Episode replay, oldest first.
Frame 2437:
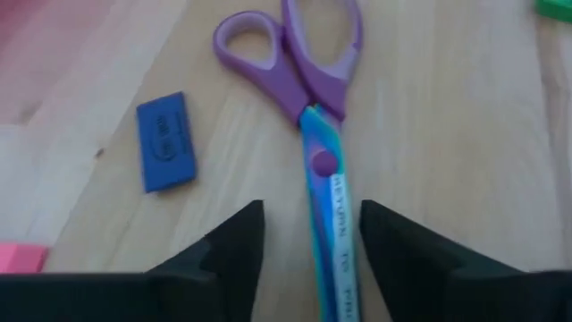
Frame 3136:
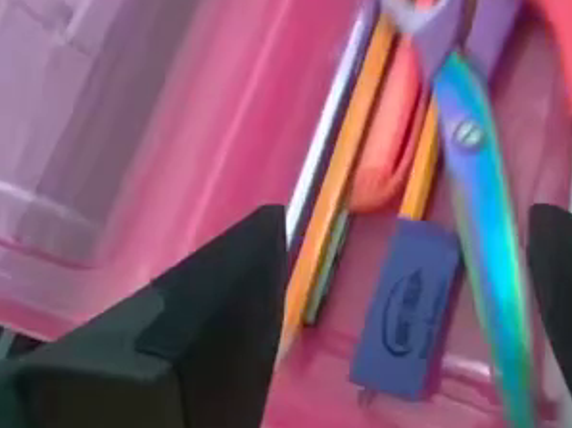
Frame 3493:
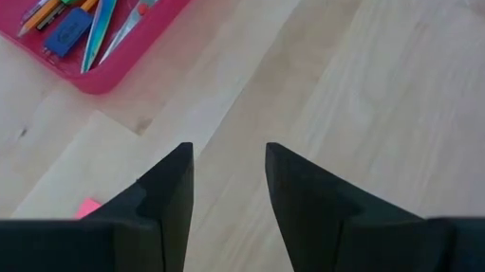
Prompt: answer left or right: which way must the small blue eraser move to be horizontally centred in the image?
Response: right

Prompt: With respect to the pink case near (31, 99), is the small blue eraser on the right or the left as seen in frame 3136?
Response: right

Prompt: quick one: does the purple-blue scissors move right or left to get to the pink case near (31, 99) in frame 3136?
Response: left

